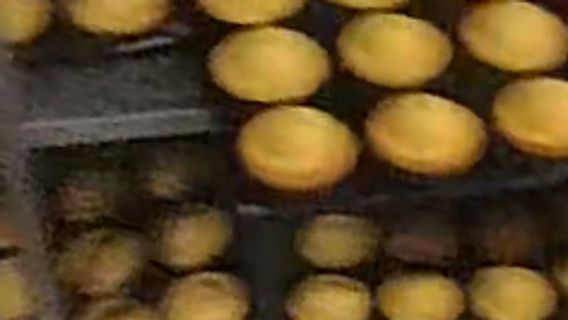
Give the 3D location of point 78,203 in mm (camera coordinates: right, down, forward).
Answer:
(-189, 40, 1255)

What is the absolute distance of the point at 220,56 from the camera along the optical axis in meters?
0.89

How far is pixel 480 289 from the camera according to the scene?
124.8 centimetres

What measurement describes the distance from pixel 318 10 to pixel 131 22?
0.427 ft

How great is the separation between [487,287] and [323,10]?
40.8 centimetres

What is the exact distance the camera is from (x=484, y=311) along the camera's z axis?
122.8cm

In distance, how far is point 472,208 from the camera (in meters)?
1.31

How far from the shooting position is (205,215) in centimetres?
124.8

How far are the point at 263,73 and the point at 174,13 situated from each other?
100mm

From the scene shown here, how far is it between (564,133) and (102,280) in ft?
1.91

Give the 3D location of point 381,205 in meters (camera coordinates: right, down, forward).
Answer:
(0.097, 0.045, 1.323)

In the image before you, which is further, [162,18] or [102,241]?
[102,241]

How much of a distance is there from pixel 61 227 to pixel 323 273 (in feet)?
0.81

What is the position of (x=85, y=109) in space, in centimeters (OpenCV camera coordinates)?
(-13.0, -3.3, 89.5)

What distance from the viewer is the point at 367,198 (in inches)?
52.12

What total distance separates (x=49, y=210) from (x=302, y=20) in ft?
1.35

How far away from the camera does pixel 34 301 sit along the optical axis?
3.760ft

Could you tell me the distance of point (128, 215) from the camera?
1261mm

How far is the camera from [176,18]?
948mm
